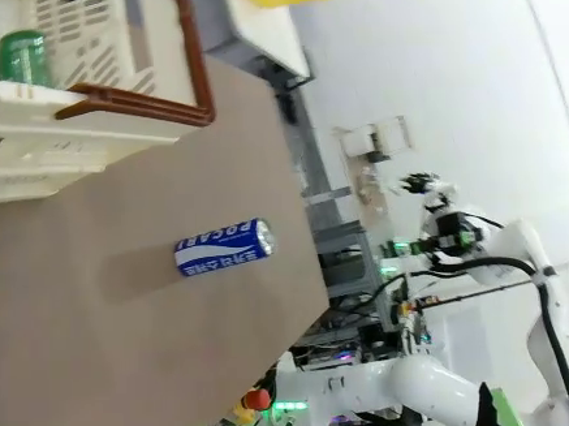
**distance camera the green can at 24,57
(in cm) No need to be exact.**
roughly 34 cm

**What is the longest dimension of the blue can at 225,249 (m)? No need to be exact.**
roughly 0.14 m

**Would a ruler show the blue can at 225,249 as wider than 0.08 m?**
no

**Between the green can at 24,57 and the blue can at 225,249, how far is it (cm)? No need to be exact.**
roughly 34 cm

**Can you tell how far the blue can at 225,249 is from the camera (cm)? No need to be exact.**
roughly 59 cm

